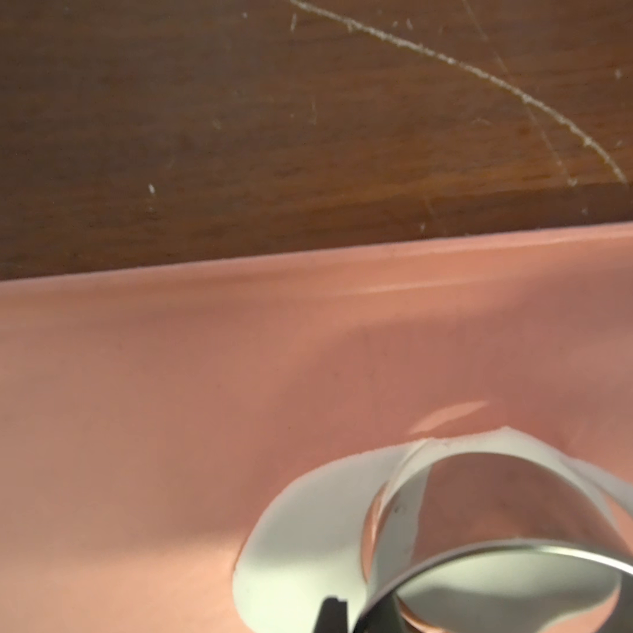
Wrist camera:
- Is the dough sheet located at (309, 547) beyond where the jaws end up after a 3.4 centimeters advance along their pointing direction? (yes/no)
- no
